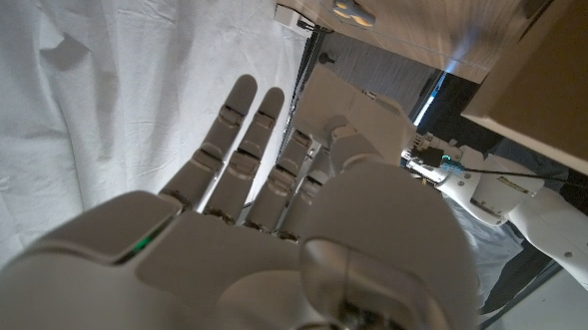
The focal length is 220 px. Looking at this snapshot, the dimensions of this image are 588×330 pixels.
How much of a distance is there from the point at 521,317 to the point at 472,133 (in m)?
1.169

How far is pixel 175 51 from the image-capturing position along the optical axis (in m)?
0.567

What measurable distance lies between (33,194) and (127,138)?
0.215 m

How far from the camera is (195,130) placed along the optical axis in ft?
2.323

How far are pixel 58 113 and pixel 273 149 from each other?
78.9cm

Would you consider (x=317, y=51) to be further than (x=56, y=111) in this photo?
Yes

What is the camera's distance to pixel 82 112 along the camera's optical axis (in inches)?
17.82

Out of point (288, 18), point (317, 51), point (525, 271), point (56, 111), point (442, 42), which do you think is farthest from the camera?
point (317, 51)

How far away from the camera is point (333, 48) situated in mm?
2057

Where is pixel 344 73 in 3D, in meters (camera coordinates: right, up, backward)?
(0.447, 0.751, -2.015)

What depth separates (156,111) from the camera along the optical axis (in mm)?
598

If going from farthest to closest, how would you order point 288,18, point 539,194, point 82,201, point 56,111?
1. point 288,18
2. point 82,201
3. point 56,111
4. point 539,194

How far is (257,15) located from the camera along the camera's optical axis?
70.8cm

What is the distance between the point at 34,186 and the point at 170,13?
1.557 ft

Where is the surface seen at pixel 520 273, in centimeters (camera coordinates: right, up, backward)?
(150.6, -67.3, -152.5)

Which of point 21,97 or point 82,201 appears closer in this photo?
point 21,97

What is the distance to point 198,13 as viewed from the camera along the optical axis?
0.566 m

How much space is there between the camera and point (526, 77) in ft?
0.369

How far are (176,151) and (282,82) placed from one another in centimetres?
50.3

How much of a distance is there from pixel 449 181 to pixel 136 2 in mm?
684

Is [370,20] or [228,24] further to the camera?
[228,24]

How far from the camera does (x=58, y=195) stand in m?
0.503

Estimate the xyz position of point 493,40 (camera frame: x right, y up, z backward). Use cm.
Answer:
(24.3, 14.0, -28.7)
